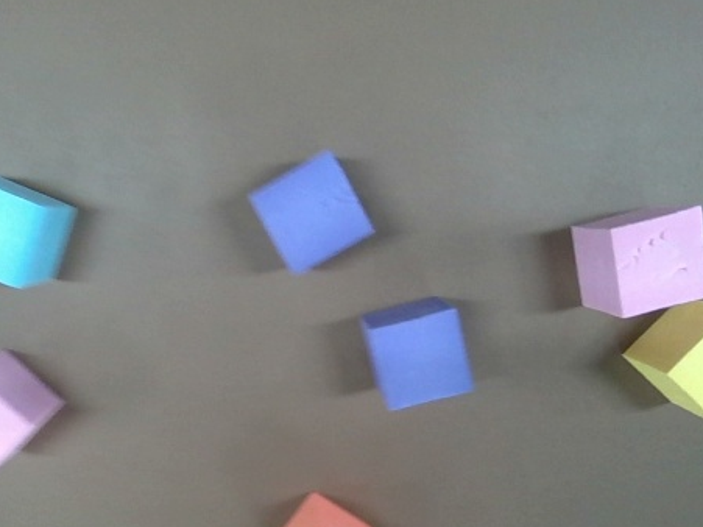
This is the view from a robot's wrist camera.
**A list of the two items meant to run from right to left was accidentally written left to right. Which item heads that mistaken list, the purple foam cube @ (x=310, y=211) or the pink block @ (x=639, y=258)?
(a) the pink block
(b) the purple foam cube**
b

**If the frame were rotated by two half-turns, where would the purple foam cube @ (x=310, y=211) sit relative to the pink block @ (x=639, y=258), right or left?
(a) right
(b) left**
b

